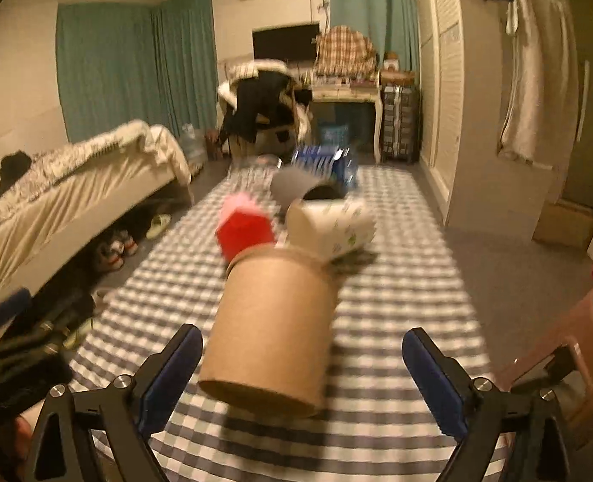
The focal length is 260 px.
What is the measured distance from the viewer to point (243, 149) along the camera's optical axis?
199.1 centimetres

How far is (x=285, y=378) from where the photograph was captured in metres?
0.11

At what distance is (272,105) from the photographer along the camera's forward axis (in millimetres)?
1515

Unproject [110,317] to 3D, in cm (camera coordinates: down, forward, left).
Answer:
(8.4, 23.4, 21.2)

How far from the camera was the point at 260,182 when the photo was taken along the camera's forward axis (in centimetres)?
51.2

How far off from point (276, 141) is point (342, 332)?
242.0 centimetres

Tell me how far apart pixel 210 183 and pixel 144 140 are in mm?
883

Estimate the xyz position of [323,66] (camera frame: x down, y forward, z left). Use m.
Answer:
(-1.690, 2.120, -0.244)

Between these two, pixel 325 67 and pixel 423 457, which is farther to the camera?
pixel 325 67

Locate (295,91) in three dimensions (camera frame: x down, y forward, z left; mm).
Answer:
(-1125, 1753, 16)

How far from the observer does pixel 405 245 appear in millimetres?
303

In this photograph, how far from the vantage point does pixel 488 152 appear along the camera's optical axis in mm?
970

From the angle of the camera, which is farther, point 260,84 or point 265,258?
point 260,84

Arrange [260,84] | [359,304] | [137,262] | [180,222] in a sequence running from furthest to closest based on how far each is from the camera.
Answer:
[260,84] > [137,262] > [180,222] > [359,304]

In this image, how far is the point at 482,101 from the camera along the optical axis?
854 mm

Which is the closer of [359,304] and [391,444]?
[391,444]

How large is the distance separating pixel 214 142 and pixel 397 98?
1.94 meters

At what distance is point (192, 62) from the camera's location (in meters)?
2.63

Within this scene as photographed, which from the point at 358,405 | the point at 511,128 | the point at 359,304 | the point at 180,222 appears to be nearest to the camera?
the point at 358,405

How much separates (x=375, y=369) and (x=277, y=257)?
0.374ft

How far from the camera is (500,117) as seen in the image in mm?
855

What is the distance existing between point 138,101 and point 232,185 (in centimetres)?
323.8

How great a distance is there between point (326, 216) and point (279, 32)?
9.449 feet
